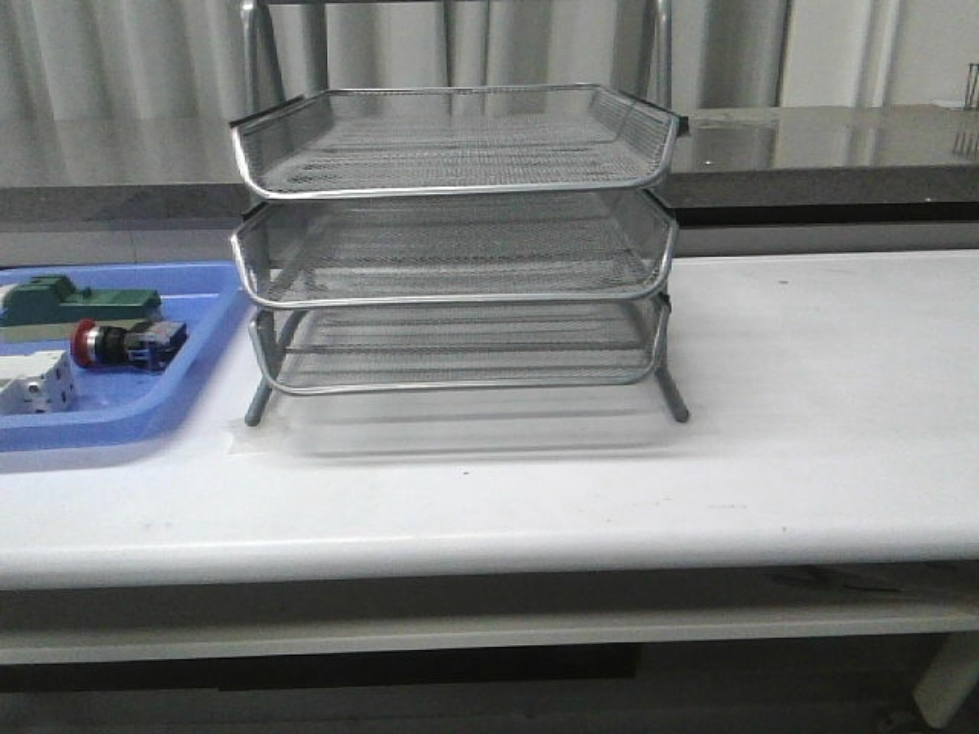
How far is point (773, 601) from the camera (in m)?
0.57
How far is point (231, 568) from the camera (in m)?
0.39
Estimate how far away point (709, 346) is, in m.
0.61
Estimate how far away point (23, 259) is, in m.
0.83
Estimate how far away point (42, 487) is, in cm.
44.0
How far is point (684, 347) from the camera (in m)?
0.61
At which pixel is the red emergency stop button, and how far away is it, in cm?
(144, 344), 57.0 cm
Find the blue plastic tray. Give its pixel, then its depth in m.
(117, 407), 0.536 m
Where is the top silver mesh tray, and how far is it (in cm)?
(441, 124), 71.5 cm
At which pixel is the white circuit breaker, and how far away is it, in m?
(42, 383), 0.494 m
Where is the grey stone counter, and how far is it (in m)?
(759, 158), 1.406 m
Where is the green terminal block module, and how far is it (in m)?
(48, 309), 0.625 m
